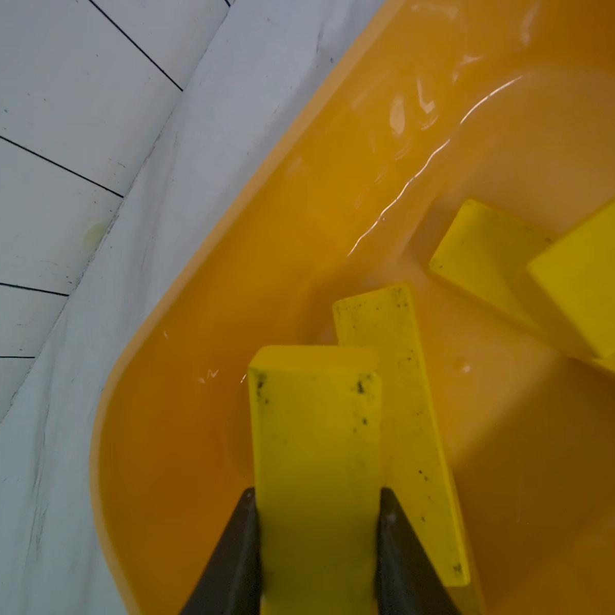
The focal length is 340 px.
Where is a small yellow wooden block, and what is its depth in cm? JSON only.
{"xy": [314, 387], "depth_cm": 7.2}
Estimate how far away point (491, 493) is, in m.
0.127
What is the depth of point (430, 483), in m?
0.107
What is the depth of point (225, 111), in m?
0.192
